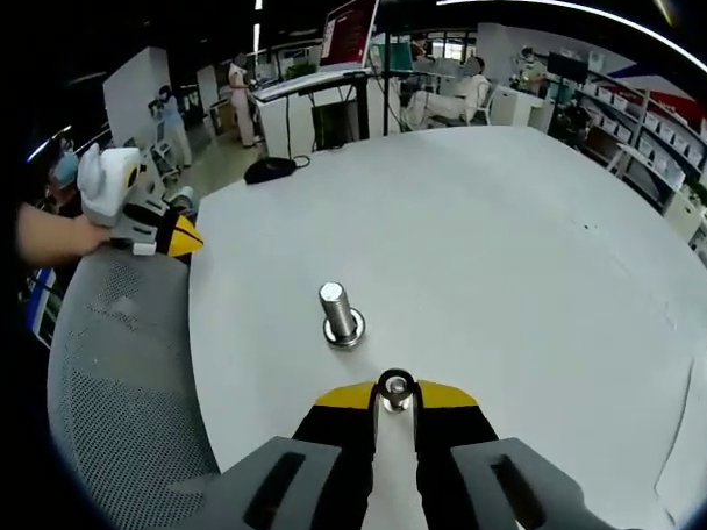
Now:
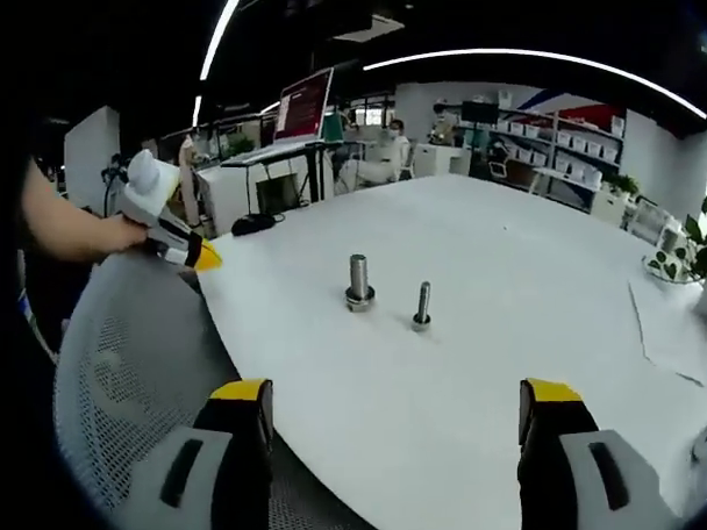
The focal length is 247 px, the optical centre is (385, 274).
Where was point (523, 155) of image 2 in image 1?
[608, 124]
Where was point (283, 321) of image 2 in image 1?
[248, 334]
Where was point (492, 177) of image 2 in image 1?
[572, 138]
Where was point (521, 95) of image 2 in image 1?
[612, 63]
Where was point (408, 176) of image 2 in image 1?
[483, 117]
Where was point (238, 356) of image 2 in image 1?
[200, 369]
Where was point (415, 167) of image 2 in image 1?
[492, 110]
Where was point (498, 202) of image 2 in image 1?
[580, 181]
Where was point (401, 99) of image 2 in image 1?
[483, 38]
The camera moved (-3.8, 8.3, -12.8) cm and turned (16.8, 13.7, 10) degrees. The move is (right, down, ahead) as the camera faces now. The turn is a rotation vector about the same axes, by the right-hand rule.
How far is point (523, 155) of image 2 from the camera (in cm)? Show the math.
Same point in image 1: (608, 124)
Lens distortion: too large to triangulate
Estimated depth ≈ 397.7 cm
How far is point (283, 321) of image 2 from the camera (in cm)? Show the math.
Same point in image 1: (248, 334)
Lens distortion: too large to triangulate
Estimated depth ≈ 27.4 cm
